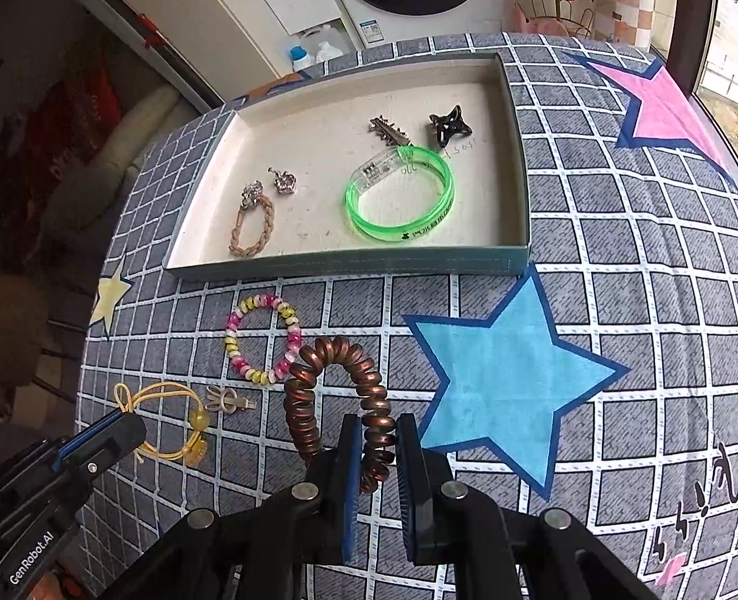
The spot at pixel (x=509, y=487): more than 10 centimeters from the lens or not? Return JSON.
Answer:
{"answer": true}
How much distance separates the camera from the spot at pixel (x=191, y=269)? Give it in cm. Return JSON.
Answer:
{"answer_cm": 25.6}
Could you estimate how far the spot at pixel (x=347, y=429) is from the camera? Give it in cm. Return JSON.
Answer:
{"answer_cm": 10.7}
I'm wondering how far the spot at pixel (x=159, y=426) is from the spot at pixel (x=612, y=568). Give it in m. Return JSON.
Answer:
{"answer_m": 0.334}
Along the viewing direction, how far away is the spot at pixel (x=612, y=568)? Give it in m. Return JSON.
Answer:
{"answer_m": 0.039}
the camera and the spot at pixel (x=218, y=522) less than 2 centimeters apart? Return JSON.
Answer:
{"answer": false}
